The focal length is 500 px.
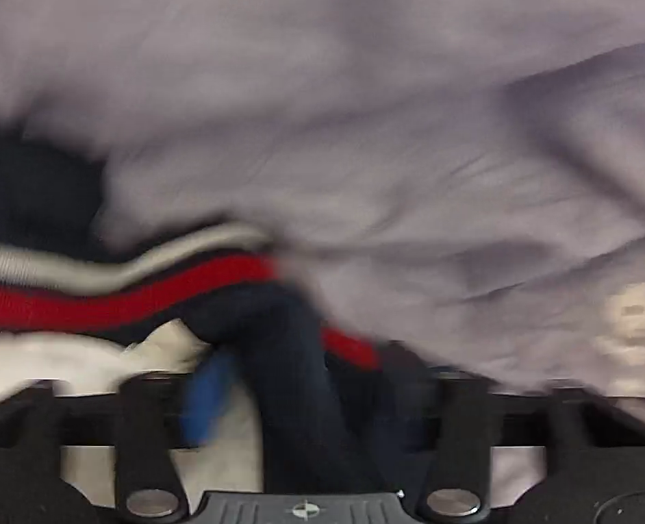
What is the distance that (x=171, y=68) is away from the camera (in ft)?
0.50

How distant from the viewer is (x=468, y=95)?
16.4cm

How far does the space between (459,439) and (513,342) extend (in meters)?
0.14

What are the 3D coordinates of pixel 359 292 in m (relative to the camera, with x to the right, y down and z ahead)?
(0.014, 0.012, 0.199)

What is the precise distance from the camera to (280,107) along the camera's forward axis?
0.537ft

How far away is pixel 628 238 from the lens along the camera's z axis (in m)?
0.18

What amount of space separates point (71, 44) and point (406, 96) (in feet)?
0.38

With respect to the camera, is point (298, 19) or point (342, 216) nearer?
point (298, 19)

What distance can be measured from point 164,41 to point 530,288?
6.62 inches

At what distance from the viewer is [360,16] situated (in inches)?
5.53

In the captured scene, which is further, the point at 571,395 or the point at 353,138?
the point at 353,138

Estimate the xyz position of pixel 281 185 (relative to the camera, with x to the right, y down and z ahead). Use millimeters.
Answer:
(-15, -28, 188)

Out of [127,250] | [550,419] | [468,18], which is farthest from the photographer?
[127,250]

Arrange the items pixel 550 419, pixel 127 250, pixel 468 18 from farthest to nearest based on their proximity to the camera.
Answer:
pixel 127 250 → pixel 468 18 → pixel 550 419

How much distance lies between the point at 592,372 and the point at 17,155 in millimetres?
249

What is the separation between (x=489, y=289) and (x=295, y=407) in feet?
0.37

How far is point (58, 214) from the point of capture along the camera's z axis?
176 millimetres

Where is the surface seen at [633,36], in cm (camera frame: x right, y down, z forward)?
(10.2, -7.0, 13.1)

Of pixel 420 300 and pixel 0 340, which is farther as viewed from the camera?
pixel 420 300

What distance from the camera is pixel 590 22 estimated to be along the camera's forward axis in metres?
0.13

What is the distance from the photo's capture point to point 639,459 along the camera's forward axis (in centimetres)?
6.0

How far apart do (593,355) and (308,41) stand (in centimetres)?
16.1

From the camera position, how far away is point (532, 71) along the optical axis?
0.15 metres
